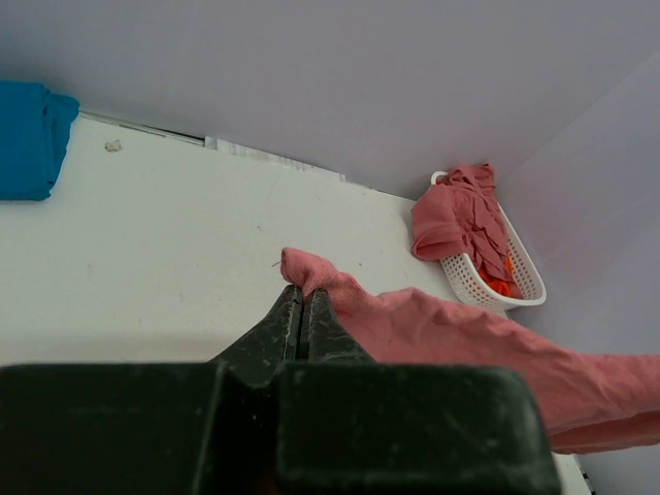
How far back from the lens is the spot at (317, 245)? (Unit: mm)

roughly 747 mm

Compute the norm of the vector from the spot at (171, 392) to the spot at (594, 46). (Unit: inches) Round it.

roughly 39 in

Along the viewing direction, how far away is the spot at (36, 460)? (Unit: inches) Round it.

roughly 1 in

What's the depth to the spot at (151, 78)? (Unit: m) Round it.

roughly 0.66 m

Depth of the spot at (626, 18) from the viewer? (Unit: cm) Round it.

roughly 72 cm

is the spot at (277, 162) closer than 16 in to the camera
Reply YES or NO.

NO

